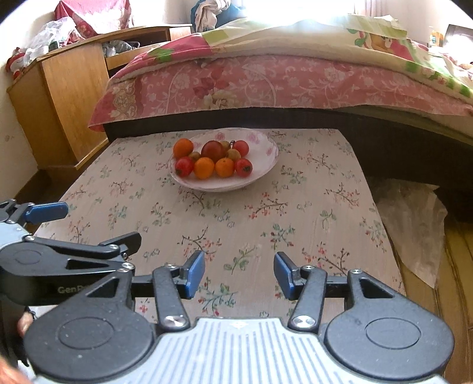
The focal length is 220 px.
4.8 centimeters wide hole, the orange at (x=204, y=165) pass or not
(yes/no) Yes
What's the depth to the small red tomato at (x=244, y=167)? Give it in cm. About 32.9 centimeters from the camera.
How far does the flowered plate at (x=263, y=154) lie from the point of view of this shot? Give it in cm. Roughly 37.1 centimeters from the viewpoint.
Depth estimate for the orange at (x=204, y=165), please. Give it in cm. It's about 33.5 centimeters away.
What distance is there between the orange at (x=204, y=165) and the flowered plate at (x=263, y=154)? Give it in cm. About 10.6 centimeters.
